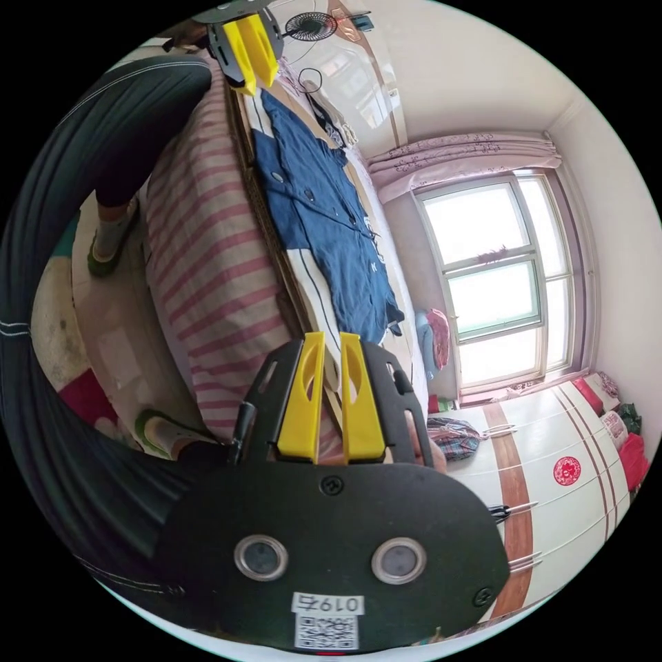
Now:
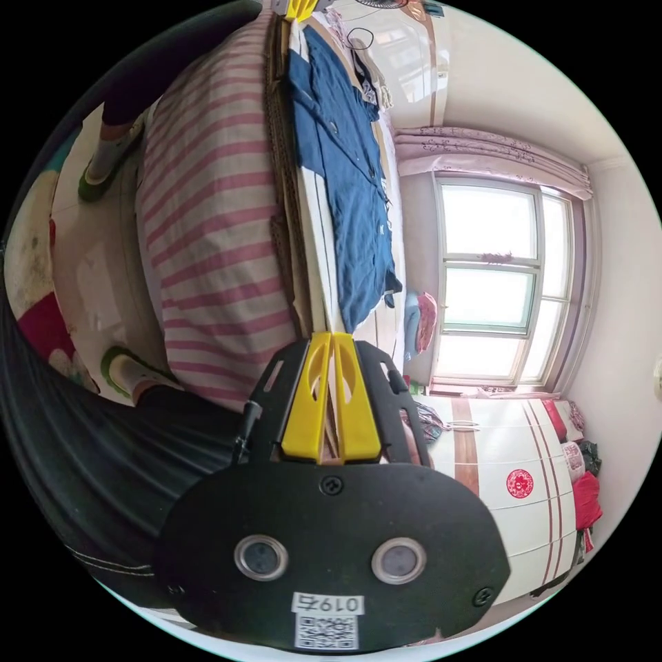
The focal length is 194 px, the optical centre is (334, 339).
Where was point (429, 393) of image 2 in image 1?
[460, 406]
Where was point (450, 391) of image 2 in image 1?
[480, 399]
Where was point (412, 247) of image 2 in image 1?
[409, 269]
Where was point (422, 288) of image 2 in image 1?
[428, 305]
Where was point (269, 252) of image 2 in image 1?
[280, 322]
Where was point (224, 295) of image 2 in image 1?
[250, 362]
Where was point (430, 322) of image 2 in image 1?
[444, 336]
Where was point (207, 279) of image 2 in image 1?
[233, 350]
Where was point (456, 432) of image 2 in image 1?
[493, 438]
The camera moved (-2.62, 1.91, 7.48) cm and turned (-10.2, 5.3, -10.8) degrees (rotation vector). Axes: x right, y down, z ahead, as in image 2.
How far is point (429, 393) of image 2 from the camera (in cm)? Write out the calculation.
Same point in image 1: (460, 406)
Lens distortion: too large to triangulate
Depth by eye ≈ 461.5 cm
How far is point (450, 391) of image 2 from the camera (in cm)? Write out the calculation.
Same point in image 1: (480, 399)
Lens distortion: too large to triangulate
Depth by eye ≈ 438.7 cm
